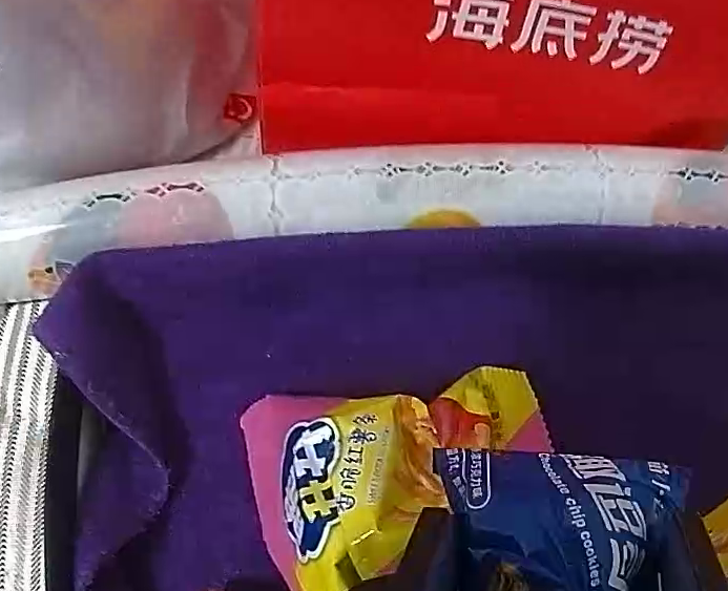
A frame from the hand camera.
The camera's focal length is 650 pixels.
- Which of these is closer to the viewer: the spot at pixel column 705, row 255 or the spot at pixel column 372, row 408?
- the spot at pixel column 372, row 408
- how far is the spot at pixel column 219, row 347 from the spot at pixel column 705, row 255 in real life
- 19.9 cm
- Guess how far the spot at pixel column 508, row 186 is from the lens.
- 23.3 cm
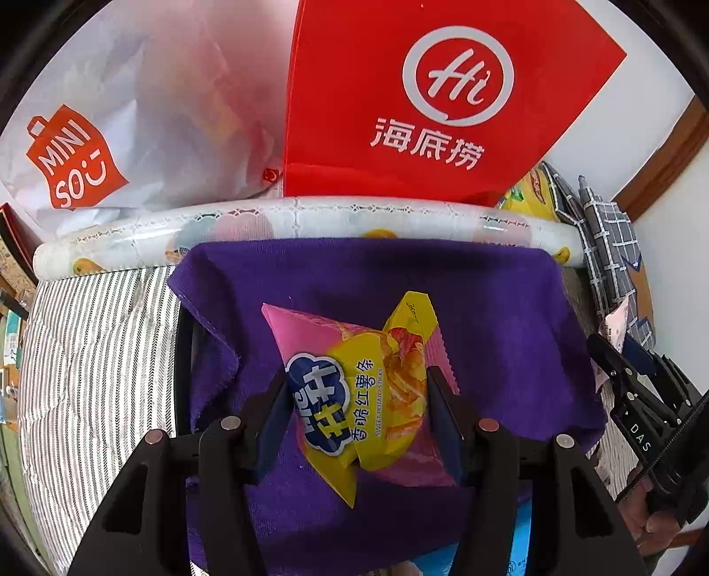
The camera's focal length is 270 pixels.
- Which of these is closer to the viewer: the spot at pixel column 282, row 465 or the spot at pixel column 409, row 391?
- the spot at pixel column 409, row 391
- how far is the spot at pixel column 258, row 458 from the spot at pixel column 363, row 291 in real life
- 15.2 cm
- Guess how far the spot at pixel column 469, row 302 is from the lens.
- 22.3 cm
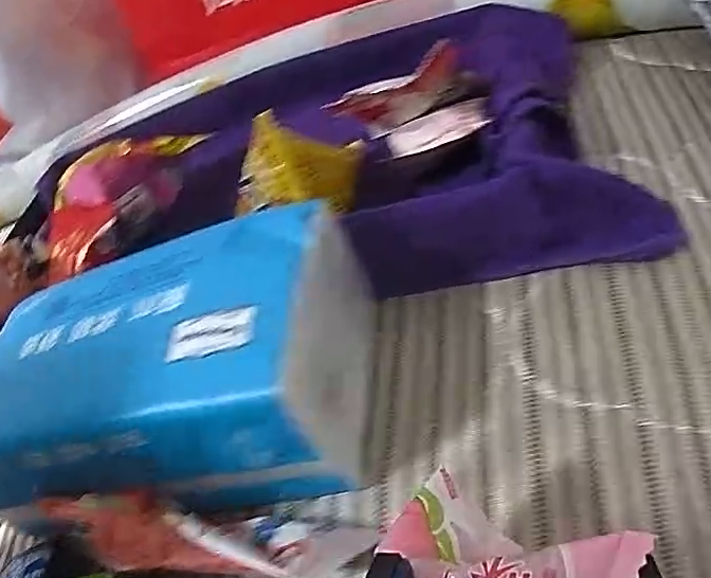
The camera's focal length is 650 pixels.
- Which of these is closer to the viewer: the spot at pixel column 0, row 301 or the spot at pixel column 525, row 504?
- the spot at pixel column 525, row 504
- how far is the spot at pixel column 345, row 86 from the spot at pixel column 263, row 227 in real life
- 21.6 cm
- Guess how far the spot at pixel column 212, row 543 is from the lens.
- 17.2 cm
